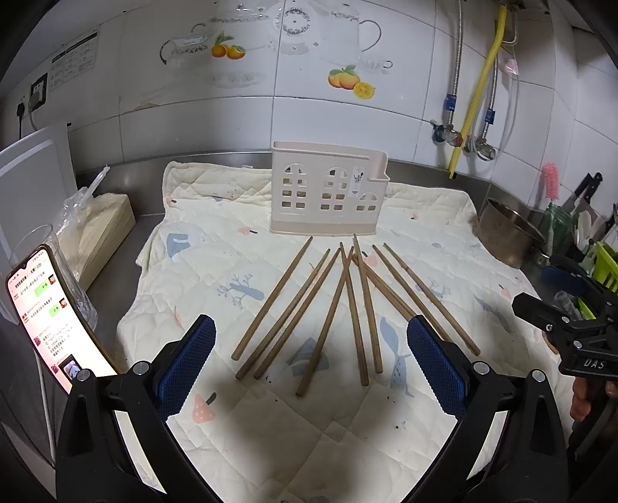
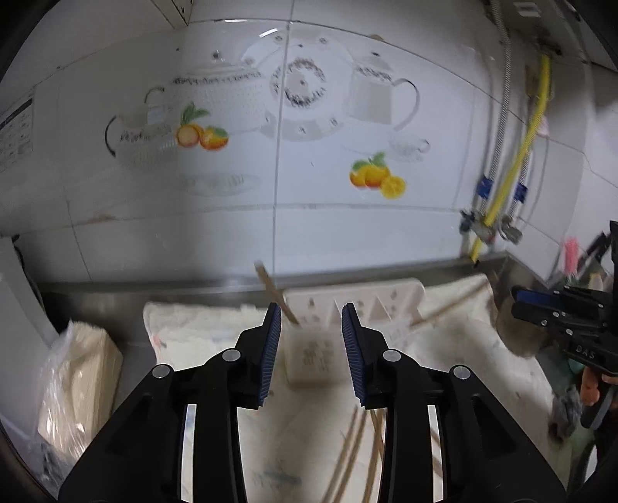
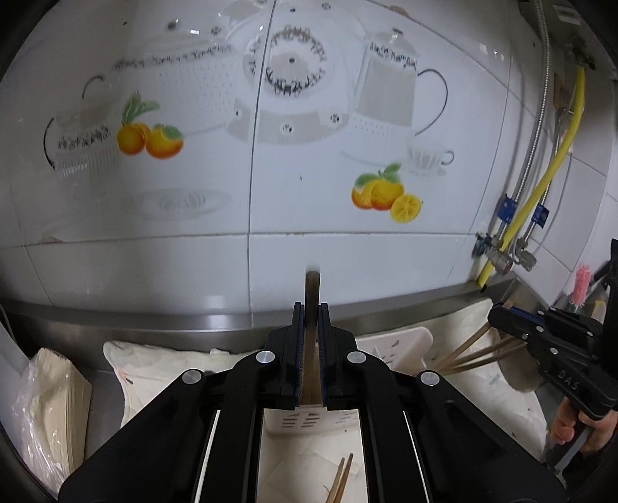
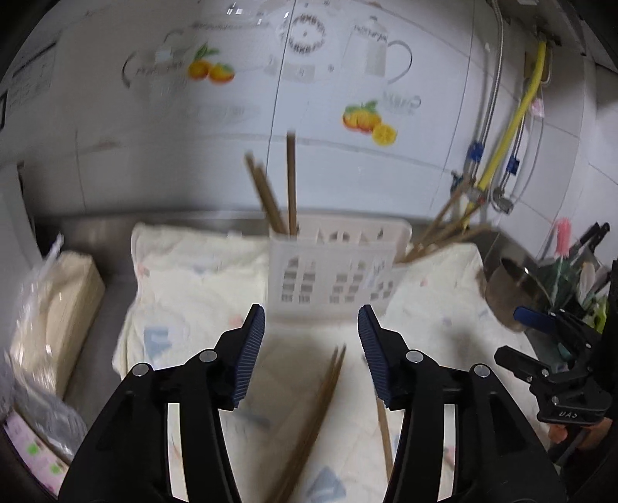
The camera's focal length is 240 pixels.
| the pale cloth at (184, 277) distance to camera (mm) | 326 |
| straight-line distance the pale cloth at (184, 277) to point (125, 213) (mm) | 143 |
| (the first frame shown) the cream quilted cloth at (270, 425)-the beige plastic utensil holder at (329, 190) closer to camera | cream quilted cloth |
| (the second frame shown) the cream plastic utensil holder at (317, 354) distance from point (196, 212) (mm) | 234 |
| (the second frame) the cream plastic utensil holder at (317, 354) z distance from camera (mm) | 264 |
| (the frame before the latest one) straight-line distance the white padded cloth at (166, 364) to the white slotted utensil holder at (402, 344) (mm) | 290 |
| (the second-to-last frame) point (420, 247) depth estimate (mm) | 306 |
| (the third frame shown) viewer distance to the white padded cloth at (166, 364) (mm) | 224 |
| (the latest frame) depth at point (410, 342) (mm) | 323 |
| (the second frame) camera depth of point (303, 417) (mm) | 265 |
